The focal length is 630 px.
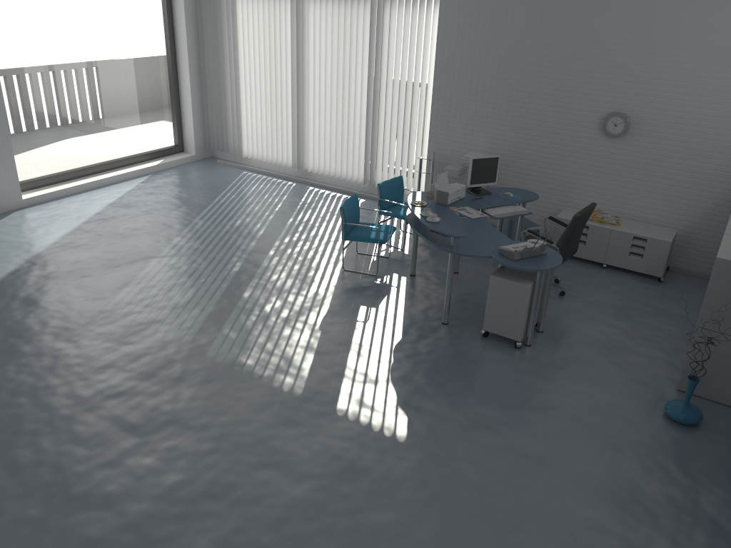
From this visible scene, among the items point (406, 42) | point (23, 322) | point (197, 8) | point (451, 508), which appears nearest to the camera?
point (451, 508)

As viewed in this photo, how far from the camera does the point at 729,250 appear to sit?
4659mm

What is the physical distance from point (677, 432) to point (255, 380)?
312cm

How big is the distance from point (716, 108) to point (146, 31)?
7.72 meters

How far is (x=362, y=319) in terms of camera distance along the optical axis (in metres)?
5.85

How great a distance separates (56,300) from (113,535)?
10.2 ft

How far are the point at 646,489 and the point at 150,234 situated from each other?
587 cm

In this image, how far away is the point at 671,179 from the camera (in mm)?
6867

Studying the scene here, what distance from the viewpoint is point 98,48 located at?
349 inches

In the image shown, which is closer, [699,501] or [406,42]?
[699,501]

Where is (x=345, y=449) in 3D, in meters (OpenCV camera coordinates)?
(-0.14, 1.17, 4.22)

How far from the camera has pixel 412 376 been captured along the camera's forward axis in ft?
16.5

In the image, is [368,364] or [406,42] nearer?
[368,364]

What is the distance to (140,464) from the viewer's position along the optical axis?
13.2 feet

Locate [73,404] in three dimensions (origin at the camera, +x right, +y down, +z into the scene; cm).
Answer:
(-209, 94, 455)

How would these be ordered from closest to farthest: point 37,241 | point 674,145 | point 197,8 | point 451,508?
1. point 451,508
2. point 674,145
3. point 37,241
4. point 197,8

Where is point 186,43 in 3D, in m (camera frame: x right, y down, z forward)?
(-2.75, -3.55, 9.73)

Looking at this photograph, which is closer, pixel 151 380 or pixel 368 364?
pixel 151 380

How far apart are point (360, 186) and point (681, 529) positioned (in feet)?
21.6

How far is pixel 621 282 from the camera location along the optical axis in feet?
22.3

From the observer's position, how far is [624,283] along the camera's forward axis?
6.78 metres

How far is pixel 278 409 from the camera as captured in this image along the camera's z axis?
4581 millimetres

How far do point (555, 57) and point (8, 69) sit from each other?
6.63 m
